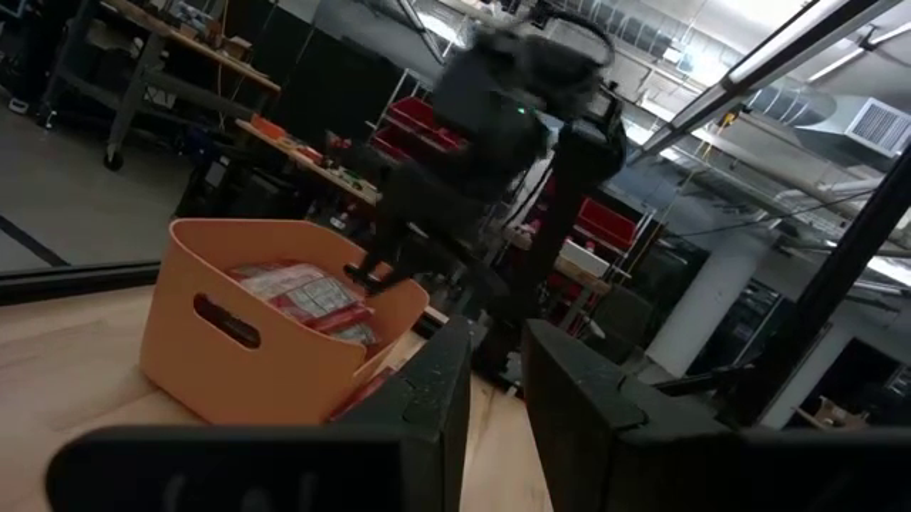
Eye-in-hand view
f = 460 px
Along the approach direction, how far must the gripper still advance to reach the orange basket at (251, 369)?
0.192 m

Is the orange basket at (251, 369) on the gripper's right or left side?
left

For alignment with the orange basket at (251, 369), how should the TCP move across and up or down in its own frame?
left: 0.163 m / down: 0.135 m

